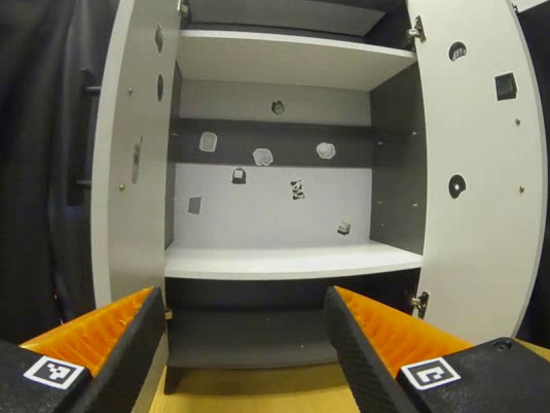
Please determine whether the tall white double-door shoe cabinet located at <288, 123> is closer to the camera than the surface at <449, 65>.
No.
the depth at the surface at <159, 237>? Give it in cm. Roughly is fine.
~45cm.
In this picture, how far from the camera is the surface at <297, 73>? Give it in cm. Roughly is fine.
~68cm.
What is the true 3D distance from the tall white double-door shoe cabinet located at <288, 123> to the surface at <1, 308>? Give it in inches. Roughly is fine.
~36in.
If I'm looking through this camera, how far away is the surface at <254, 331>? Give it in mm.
~695mm.
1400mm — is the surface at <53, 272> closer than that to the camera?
Yes.
